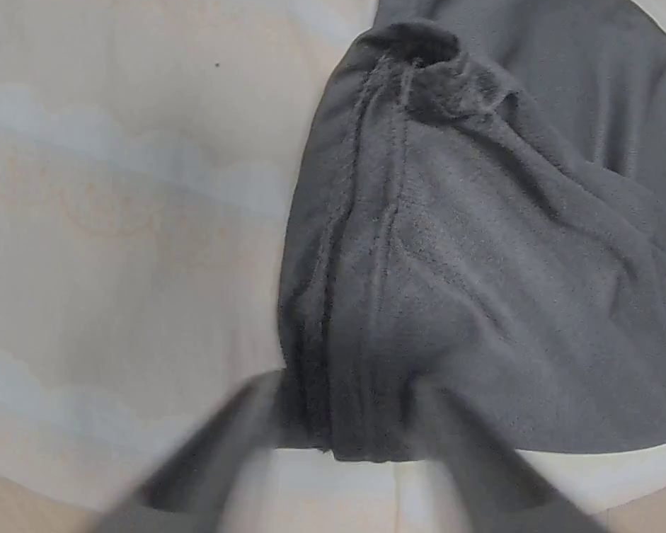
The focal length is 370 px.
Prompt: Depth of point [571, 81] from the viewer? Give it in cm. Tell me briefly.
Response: 14.8 centimeters or so.

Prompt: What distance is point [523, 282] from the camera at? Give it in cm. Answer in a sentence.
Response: I'd say 14.3 centimeters.

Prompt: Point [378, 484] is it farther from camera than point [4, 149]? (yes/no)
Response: yes

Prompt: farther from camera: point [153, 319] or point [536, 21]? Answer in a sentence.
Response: Point [536, 21] is further away.

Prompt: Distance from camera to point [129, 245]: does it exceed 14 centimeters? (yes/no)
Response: no

